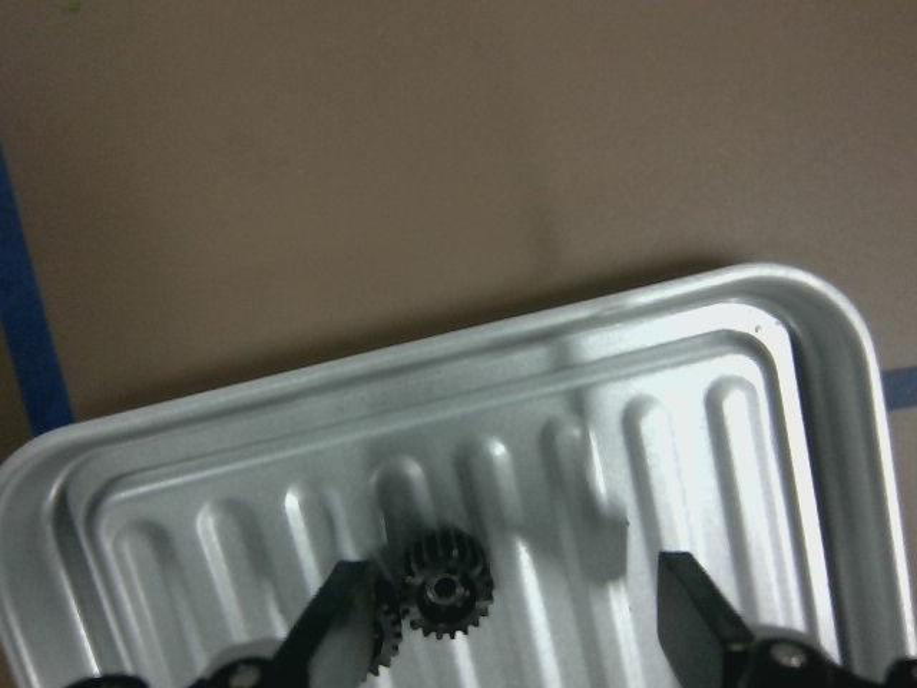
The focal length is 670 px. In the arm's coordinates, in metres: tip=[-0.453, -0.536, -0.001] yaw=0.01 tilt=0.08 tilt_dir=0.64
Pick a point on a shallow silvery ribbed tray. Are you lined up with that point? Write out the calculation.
Shallow silvery ribbed tray: at (698, 414)
Spot straight below the gripper: (510, 583)
Error right in the image: about 0.044 m
Error up in the image: about 0.040 m
Image right, in the arm's axes = (cos(yaw), sin(yaw)) = (cos(0.01), sin(0.01)) = (1.000, 0.010)
Image up, in the arm's axes = (-sin(yaw), cos(yaw)) = (-0.010, 1.000)
Move = error right * image right + error up * image up = 0.044 * (1.000, 0.010) + 0.040 * (-0.010, 1.000) = (0.044, 0.040) m
Goal = tip + move = (-0.453, -0.536) + (0.044, 0.040) = (-0.409, -0.496) m
Distance to move = sqrt(0.044^2 + 0.040^2) = 0.059 m
Lined up (within 0.02 m)? 0.059 >= 0.02, so no
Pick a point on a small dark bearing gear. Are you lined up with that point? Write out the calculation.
Small dark bearing gear: at (447, 595)
Spot straight below the gripper: (510, 583)
Error right in the image: about -0.016 m
Error up in the image: about 0.001 m
Image right, in the arm's axes = (cos(yaw), sin(yaw)) = (cos(0.01), sin(0.01)) = (1.000, 0.010)
Image up, in the arm's axes = (-sin(yaw), cos(yaw)) = (-0.010, 1.000)
Move = error right * image right + error up * image up = -0.016 * (1.000, 0.010) + 0.001 * (-0.010, 1.000) = (-0.016, 0.001) m
Goal = tip + move = (-0.453, -0.536) + (-0.016, 0.001) = (-0.469, -0.535) m
Distance to move = sqrt((-0.016)^2 + 0.001^2) = 0.016 m
Lined up (within 0.02 m)? 0.016 < 0.02, so yes
